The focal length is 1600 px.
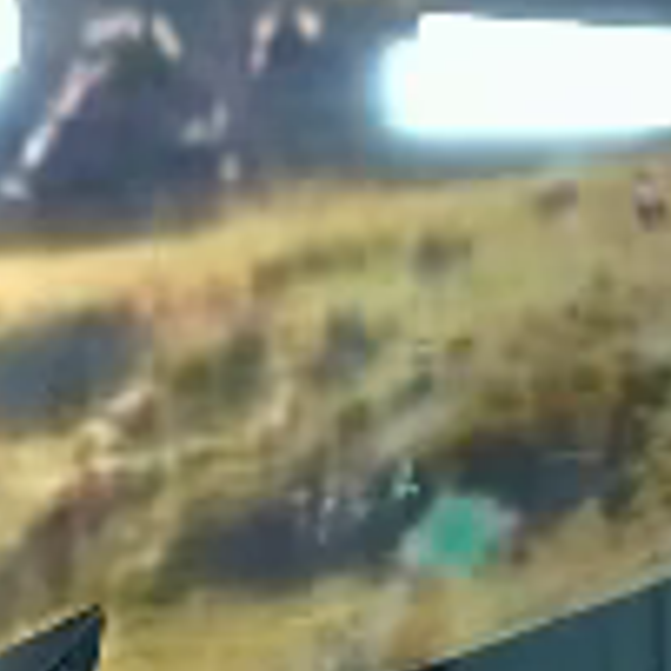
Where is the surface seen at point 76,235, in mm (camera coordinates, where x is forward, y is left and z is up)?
(407, 65, 25)

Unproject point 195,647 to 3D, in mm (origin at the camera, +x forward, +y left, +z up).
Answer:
(432, 38, -85)

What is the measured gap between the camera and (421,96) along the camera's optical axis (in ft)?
1.63

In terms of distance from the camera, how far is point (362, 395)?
477 millimetres

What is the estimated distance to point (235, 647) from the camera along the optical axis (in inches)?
17.38

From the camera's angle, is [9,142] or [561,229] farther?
[561,229]

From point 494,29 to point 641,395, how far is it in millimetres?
145

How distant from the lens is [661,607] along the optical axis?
584 mm

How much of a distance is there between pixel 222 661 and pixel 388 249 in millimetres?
134

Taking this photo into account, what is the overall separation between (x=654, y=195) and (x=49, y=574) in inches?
11.14

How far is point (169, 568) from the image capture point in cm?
42.6

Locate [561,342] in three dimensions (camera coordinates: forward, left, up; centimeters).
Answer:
(54.2, -7.7, -0.2)

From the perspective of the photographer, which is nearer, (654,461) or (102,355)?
(102,355)

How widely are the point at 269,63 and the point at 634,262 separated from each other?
180mm

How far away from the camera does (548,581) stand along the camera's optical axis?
21.15 inches

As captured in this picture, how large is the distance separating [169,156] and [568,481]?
0.20m

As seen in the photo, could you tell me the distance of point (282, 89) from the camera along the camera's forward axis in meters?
0.46

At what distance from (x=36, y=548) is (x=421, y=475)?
0.459 ft

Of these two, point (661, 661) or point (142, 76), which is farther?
point (661, 661)

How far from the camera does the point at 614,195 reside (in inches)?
22.20

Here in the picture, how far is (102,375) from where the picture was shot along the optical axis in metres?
0.41
